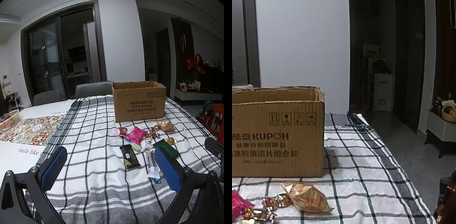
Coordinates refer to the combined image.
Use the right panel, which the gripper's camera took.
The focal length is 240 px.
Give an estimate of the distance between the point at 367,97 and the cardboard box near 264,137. Around 348.4 centimeters
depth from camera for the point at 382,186 Around 44.1 centimeters
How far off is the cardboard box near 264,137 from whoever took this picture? Around 40.9 centimeters
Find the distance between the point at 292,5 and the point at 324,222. Around 143.6 centimeters
